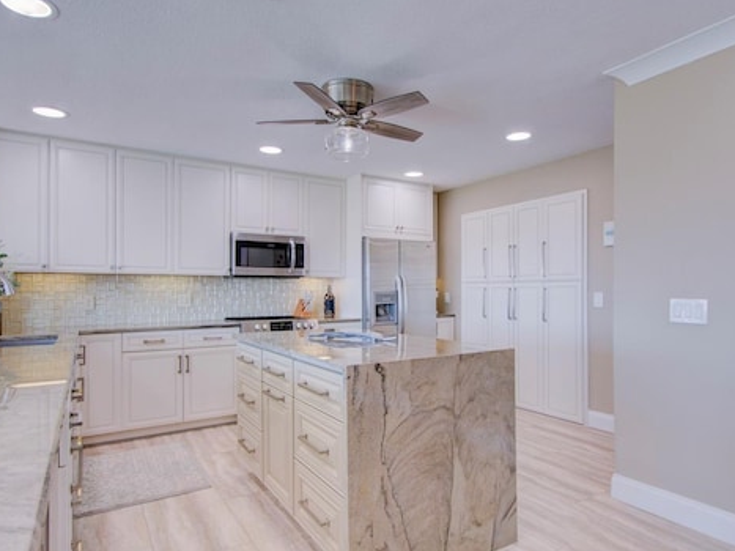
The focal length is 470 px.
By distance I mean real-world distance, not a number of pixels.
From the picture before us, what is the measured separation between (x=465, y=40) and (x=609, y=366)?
294 cm

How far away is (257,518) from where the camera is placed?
2.39 meters

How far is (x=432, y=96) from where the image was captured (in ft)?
9.34

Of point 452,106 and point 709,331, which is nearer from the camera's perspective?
point 709,331

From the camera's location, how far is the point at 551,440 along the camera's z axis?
11.9 feet

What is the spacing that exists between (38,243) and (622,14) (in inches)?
157

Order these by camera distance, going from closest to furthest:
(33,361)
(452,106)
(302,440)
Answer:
(33,361) → (302,440) → (452,106)

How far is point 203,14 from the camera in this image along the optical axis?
6.55 ft

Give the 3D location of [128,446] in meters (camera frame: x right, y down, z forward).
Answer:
(-1.83, 1.31, 3.51)

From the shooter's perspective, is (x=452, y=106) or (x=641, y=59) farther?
(x=452, y=106)

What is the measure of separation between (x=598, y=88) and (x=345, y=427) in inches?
95.6

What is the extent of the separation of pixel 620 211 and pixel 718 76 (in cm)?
74

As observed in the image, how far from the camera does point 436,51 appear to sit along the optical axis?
2309 mm

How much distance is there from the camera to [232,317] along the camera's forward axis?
4.52 m

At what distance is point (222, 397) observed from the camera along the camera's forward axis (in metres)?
3.98

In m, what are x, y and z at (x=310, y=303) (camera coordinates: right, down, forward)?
(-0.61, 0.30, 4.98)

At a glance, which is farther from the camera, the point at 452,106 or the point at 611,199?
the point at 611,199

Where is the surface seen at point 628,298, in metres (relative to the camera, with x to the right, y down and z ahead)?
(1.43, 0.13, 2.57)

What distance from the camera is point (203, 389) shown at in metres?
3.90

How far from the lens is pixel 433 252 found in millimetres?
5127

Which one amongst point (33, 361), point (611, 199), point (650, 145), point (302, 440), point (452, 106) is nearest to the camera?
point (33, 361)

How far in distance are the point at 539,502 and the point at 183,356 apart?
2.84m

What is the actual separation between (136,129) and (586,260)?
3.75 m
